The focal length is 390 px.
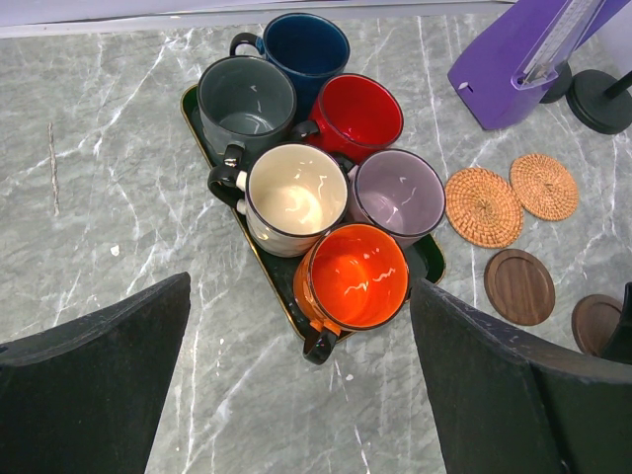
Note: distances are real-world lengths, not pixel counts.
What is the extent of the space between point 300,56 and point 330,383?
0.35 metres

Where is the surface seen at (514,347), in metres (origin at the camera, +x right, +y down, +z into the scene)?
(0.042, 0.023, 0.081)

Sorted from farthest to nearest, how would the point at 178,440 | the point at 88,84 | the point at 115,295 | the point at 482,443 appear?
the point at 88,84, the point at 115,295, the point at 178,440, the point at 482,443

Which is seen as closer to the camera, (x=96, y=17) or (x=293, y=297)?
(x=293, y=297)

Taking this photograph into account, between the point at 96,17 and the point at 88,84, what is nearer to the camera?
the point at 88,84

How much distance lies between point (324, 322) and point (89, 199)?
0.26 meters

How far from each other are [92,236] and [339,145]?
25.2 cm

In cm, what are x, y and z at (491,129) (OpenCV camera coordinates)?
(23.8, -14.8, 51.7)

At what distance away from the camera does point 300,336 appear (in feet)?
1.22

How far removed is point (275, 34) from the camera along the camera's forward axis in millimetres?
393

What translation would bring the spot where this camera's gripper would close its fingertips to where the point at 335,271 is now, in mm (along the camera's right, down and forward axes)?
(27, 14, 244)

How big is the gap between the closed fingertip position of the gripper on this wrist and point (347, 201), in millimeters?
191

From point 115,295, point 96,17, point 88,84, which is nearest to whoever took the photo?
point 115,295

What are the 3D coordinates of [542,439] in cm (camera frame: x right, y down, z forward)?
(3.8, 3.3, 6.3)

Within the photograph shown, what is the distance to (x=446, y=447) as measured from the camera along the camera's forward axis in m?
0.11

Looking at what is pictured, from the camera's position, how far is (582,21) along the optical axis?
41.4 centimetres

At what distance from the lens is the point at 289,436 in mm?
348

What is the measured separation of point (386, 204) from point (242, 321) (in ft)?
0.64

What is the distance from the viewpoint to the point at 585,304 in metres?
0.46

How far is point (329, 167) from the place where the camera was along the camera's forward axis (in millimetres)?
345

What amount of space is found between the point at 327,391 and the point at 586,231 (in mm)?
396

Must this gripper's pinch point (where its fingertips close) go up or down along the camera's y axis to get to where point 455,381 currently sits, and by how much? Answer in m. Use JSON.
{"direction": "down", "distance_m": 0.019}

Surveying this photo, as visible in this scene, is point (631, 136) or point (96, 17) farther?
point (631, 136)

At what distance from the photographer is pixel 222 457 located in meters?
0.33

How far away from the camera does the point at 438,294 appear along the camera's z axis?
0.390 ft

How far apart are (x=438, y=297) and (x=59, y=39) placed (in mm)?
517

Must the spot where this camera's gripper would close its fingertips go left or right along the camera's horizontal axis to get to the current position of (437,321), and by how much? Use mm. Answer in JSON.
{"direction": "right", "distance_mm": 43}
